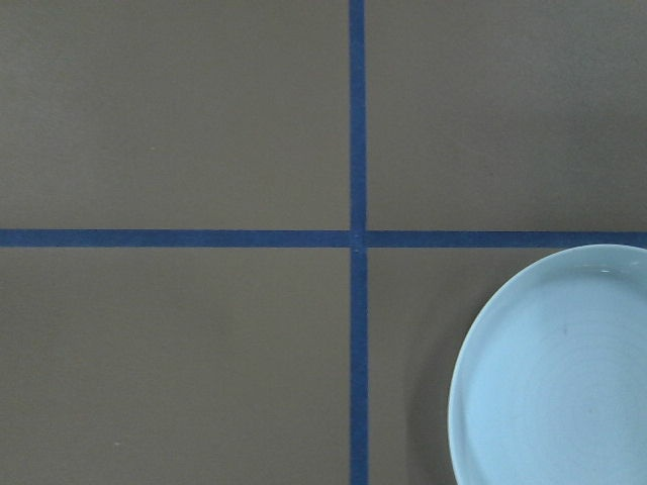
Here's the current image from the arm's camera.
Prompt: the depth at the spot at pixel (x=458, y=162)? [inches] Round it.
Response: ~12 inches

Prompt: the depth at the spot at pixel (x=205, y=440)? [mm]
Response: ~256 millimeters

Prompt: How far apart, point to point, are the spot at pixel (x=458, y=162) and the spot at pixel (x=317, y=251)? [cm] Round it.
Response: ~10 centimeters

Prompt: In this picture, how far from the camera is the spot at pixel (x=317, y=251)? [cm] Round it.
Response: ~28 centimeters

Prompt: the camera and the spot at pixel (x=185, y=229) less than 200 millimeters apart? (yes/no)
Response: No

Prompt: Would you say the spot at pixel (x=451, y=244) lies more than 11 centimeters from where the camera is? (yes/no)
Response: Yes

